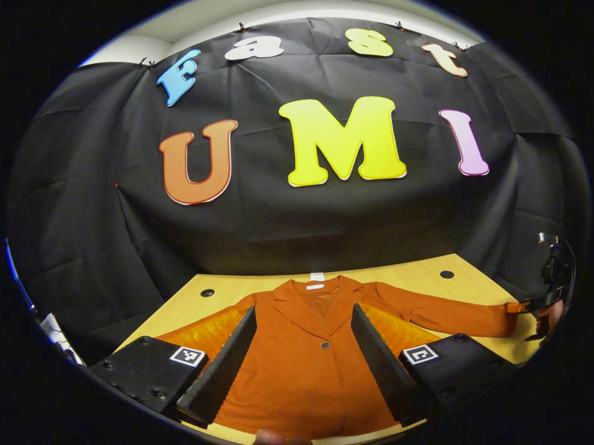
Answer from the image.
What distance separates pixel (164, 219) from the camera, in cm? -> I'd say 61.8 cm.
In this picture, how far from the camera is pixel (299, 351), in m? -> Its depth is about 0.311 m.
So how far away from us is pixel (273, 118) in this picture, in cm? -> 50.9 cm.
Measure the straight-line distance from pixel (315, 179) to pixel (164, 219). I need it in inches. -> It's about 22.2 in.
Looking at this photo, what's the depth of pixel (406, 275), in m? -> I'd say 0.561 m.
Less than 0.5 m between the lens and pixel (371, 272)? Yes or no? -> No
